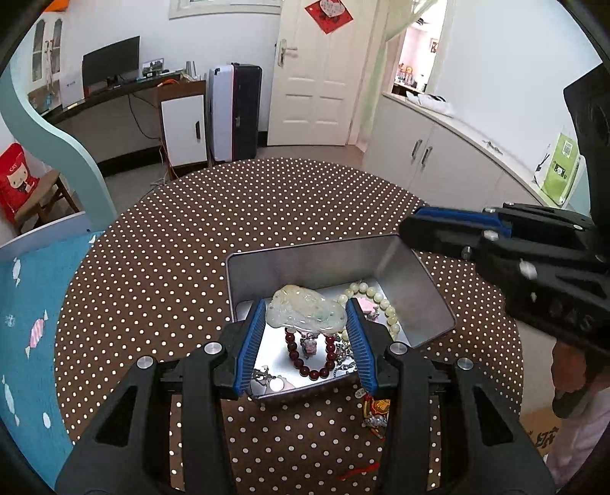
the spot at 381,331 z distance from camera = 9.0 cm
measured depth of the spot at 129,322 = 16.3 cm
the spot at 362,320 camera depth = 9.7 cm
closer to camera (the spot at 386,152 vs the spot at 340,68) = the spot at 386,152
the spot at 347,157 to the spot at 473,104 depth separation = 119.2 cm
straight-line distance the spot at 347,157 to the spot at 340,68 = 88.5 cm
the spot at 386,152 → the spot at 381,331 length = 125.4 cm
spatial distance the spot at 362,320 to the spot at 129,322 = 20.1 cm
